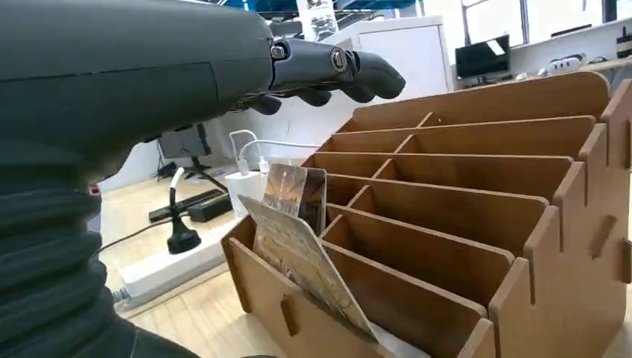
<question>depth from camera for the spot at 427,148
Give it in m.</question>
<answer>0.212 meters from the camera.</answer>
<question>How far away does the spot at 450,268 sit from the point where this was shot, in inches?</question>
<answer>5.3 inches, roughly.</answer>
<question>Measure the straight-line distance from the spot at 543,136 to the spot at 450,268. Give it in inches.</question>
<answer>Close to 3.2 inches.</answer>
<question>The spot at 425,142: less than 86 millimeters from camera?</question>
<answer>No.</answer>
